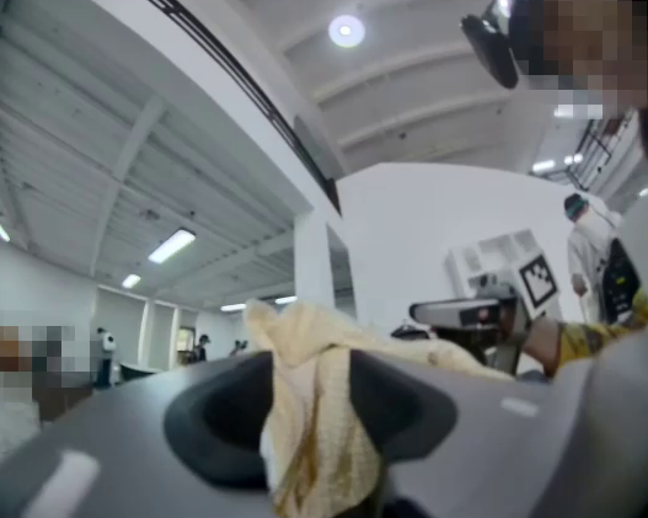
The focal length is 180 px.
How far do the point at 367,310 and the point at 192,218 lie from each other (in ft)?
7.808

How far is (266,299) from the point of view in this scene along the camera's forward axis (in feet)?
16.116

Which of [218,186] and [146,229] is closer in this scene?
[218,186]

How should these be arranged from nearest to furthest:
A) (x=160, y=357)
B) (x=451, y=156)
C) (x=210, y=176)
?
(x=210, y=176)
(x=160, y=357)
(x=451, y=156)

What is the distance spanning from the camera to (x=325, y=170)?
14.288ft

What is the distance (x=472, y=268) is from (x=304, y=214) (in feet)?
5.787

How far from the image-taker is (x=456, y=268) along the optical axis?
1.686 meters

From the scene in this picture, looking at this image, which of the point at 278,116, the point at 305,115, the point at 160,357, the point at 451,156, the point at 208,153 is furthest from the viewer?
the point at 451,156

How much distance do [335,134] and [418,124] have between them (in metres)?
2.445

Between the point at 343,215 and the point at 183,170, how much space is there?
6.972ft

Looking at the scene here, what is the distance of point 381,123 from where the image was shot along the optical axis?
4423 mm

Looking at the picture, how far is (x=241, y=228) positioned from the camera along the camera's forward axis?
2.249 meters

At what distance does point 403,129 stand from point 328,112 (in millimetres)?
2201

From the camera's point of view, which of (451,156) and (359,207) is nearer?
(359,207)

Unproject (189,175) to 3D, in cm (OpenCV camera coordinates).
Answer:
(-122.6, -78.5, 137.8)

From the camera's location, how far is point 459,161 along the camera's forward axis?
548.5 centimetres

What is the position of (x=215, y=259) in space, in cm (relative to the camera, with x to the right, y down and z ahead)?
(-188.9, -0.2, 292.7)

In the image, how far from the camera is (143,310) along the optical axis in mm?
3838

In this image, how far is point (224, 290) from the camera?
4.546 metres

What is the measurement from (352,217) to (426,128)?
4484mm

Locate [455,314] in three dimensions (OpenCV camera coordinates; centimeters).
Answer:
(15.0, 6.2, 18.4)

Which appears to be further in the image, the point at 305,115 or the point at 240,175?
the point at 305,115

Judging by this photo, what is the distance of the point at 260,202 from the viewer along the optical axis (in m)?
1.881
